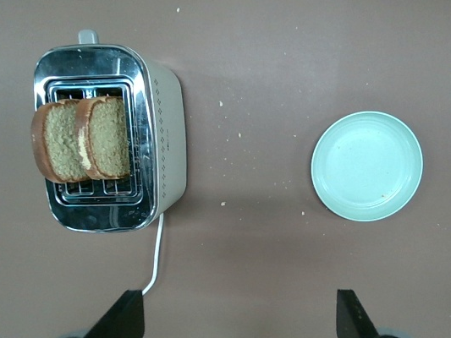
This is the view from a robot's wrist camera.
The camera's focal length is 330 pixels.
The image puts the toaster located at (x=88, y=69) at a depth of 0.411m.
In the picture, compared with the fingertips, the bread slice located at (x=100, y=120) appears higher.
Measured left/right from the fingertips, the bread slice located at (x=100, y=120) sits 0.187m left.
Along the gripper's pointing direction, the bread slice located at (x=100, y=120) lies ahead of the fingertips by 0.244m.
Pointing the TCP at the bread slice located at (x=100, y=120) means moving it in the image up.
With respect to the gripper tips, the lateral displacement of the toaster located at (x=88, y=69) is 0.209m left.
